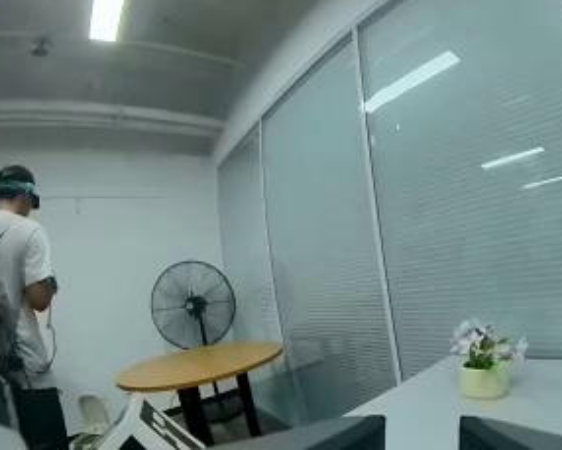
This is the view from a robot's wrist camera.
* **extra camera distance the point at x=421, y=393 compared to the point at x=470, y=368:** 0.09 m
* **real distance the fan at x=193, y=307 to the point at x=393, y=201:** 2.17 m
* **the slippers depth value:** no slippers in view
* **the point at x=158, y=201 z distance from camera:** 3.04 m
